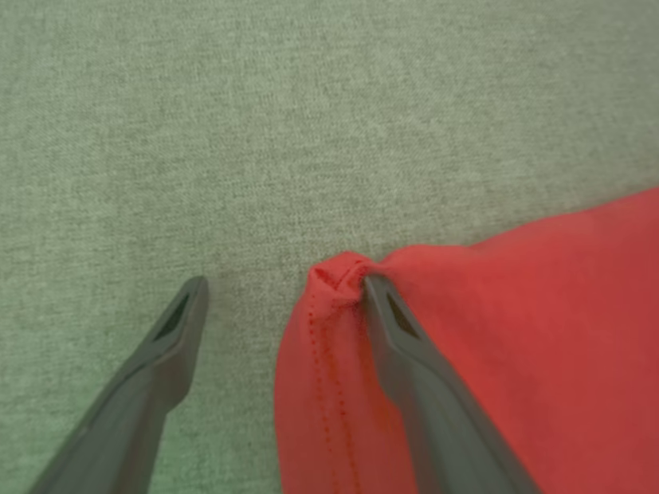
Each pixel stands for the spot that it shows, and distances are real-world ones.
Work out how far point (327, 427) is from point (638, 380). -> It comes to 3.5 inches.
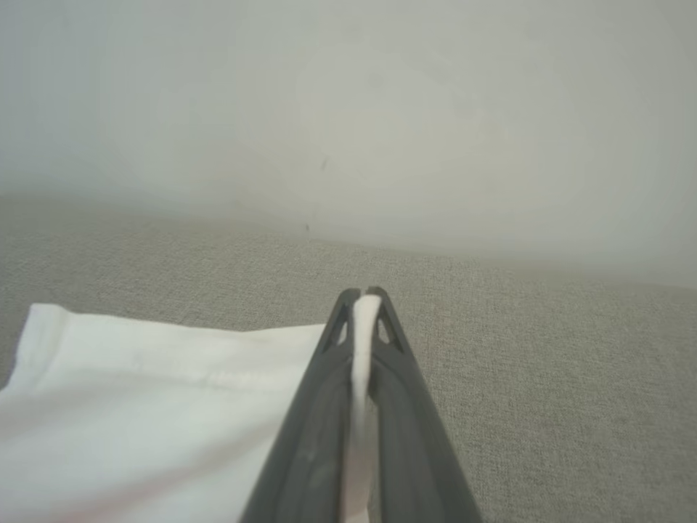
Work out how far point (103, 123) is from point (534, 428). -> It comes to 22.1 inches.
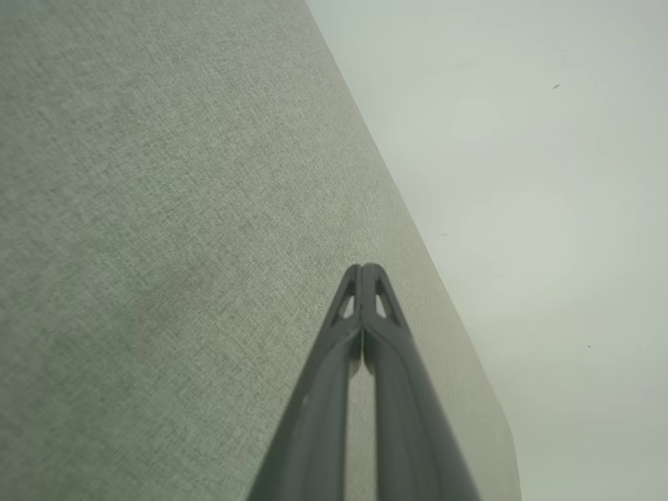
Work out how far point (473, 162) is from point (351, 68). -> It comes to 9.7 inches.
